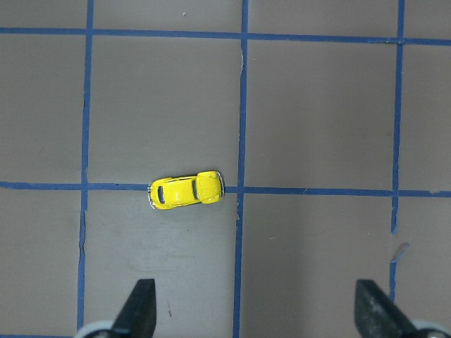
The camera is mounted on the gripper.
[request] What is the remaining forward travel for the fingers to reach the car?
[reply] ~31 cm
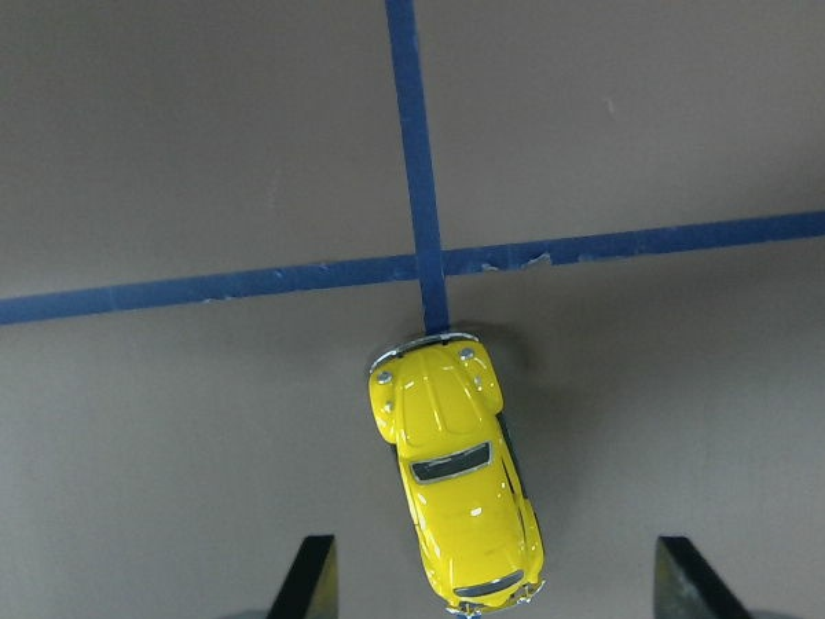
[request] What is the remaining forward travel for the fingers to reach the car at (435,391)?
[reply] ~6 cm
